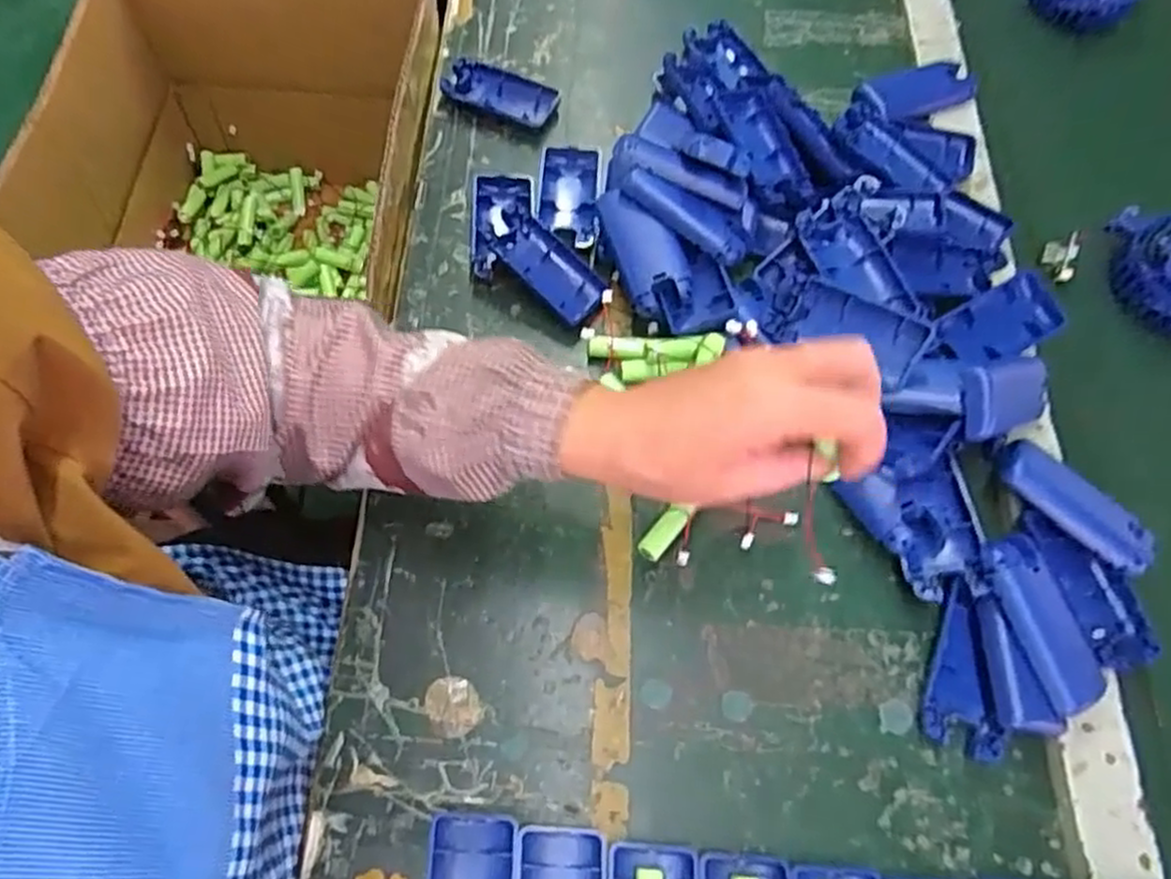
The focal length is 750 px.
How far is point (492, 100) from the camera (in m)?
0.604
